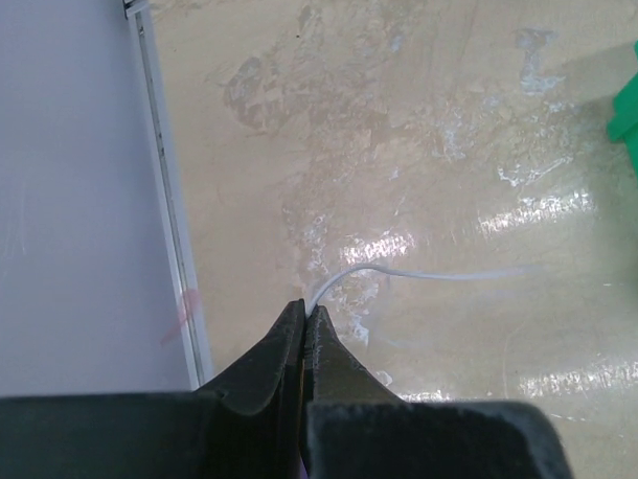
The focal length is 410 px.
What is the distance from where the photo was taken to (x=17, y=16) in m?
0.379

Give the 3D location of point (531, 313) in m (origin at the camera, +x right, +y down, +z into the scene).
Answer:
(0.166, 0.057, 0.311)

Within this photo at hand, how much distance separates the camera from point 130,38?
0.487 meters

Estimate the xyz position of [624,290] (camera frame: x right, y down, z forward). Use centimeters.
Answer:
(22.6, 3.7, 29.2)

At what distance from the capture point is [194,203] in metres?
0.420

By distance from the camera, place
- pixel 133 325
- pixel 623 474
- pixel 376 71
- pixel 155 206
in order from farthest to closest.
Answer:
pixel 155 206 → pixel 133 325 → pixel 376 71 → pixel 623 474

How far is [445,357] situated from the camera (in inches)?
12.97

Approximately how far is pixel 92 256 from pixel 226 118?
0.184 metres

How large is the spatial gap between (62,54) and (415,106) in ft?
1.164

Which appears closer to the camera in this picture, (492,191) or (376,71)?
(492,191)

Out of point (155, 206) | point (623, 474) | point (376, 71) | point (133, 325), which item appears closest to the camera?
point (623, 474)

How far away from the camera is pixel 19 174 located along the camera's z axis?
34.0 cm

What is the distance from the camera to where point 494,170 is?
0.328 metres

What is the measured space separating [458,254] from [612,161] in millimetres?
133

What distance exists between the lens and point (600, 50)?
0.309 m

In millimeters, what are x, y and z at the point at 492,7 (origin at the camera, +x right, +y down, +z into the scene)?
(146, -195, 338)

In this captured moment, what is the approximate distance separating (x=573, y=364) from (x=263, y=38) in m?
0.401

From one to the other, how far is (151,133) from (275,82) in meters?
0.163

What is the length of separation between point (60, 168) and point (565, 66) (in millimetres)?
442

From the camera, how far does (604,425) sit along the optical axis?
0.289 m

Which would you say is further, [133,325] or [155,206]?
[155,206]

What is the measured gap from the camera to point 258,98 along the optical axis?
0.404 meters

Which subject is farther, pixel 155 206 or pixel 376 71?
pixel 155 206
